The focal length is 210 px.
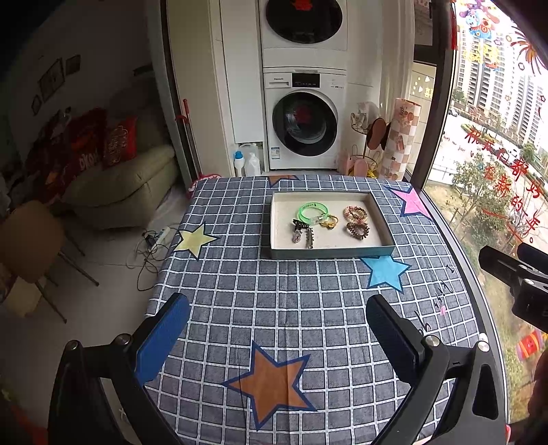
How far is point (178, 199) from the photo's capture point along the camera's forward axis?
1.566m

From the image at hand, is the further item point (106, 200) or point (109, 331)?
point (106, 200)

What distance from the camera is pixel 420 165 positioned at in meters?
1.152

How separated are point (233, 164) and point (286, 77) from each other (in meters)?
0.754

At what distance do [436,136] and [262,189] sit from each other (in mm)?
1192

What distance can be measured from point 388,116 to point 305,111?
62.9cm

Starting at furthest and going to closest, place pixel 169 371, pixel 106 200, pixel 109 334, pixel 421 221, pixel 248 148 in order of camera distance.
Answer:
pixel 248 148 > pixel 106 200 > pixel 109 334 > pixel 421 221 > pixel 169 371

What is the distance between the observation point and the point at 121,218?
1.140m

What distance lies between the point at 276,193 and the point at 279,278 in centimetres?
25.6

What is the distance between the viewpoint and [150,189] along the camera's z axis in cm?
108.6

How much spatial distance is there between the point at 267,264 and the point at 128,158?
151.3 cm

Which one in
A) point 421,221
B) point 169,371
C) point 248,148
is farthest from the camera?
point 248,148

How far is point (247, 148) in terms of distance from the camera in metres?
1.599

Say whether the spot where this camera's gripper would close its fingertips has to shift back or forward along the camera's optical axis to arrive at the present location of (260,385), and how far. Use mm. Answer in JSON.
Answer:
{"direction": "forward", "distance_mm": 155}

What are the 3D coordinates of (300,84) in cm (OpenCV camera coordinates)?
(16.5, -103.4, 118.8)

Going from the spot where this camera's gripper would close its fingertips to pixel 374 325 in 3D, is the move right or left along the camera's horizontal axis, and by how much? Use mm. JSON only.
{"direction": "right", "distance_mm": 53}

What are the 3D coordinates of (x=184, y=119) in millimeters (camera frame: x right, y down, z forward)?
(-545, -682, 1041)

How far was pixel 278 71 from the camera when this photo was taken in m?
1.124

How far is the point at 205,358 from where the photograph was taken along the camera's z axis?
317 millimetres

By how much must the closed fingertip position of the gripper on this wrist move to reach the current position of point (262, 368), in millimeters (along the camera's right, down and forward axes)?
(-22, 193, 175)

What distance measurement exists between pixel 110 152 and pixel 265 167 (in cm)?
134.3

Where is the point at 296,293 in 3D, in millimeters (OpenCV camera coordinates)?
(41, 117, 406)

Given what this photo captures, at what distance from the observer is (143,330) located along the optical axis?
0.072 m

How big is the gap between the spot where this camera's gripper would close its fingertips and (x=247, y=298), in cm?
29.4

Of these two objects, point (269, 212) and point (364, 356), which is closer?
point (364, 356)

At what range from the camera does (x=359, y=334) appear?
33.7 centimetres

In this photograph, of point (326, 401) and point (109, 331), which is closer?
point (326, 401)
